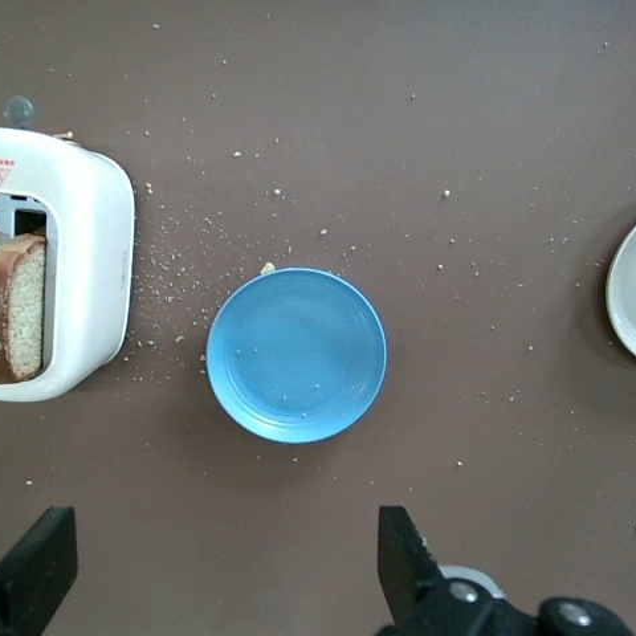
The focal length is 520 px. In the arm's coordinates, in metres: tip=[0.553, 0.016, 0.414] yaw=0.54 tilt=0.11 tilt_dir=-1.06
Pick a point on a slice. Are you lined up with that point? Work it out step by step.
Slice: pixel (11, 310)
Spot straight below the gripper: (252, 306)
Gap right in the image ≈ -0.160 m
Gap up in the image ≈ 0.036 m
Image right, in the arm's axes = (cos(yaw), sin(yaw)) = (cos(0.54), sin(0.54)) = (0.858, 0.514)
Image up, in the arm's axes = (-sin(yaw), cos(yaw)) = (-0.514, 0.858)
Move = gap right · image right + gap up · image up = -0.160 · (0.858, 0.514) + 0.036 · (-0.514, 0.858) = (-0.156, -0.051) m
New position = tip + move = (0.553, 0.016) + (-0.156, -0.051) = (0.397, -0.035) m
Distance to move = √((-0.156)² + (-0.051)²) = 0.164 m
Lined up (within 0.02 m)? 0.164 ≥ 0.02, so no
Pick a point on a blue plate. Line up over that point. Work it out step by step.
Blue plate: pixel (297, 345)
Spot straight below the gripper: (252, 306)
Gap right in the image ≈ 0.049 m
Gap up in the image ≈ -0.045 m
Image right, in the arm's axes = (cos(yaw), sin(yaw)) = (cos(0.54), sin(0.54)) = (0.858, 0.514)
Image up, in the arm's axes = (-sin(yaw), cos(yaw)) = (-0.514, 0.858)
Move = gap right · image right + gap up · image up = 0.049 · (0.858, 0.514) + (-0.045) · (-0.514, 0.858) = (0.065, -0.013) m
New position = tip + move = (0.553, 0.016) + (0.065, -0.013) = (0.618, 0.003) m
Distance to move = √(0.065² + (-0.013)²) = 0.066 m
Lined up before moving (within 0.02 m)? 0.066 ≥ 0.02, so no
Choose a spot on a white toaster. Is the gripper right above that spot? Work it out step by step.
White toaster: pixel (25, 179)
Spot straight below the gripper: (252, 306)
Gap right in the image ≈ -0.168 m
Gap up in the image ≈ 0.128 m
Image right, in the arm's axes = (cos(yaw), sin(yaw)) = (cos(0.54), sin(0.54)) = (0.858, 0.514)
Image up, in the arm's axes = (-sin(yaw), cos(yaw)) = (-0.514, 0.858)
Move = gap right · image right + gap up · image up = -0.168 · (0.858, 0.514) + 0.128 · (-0.514, 0.858) = (-0.210, 0.023) m
New position = tip + move = (0.553, 0.016) + (-0.210, 0.023) = (0.343, 0.039) m
Distance to move = √((-0.210)² + 0.023²) = 0.211 m
Lined up (within 0.02 m)? 0.211 ≥ 0.02, so no
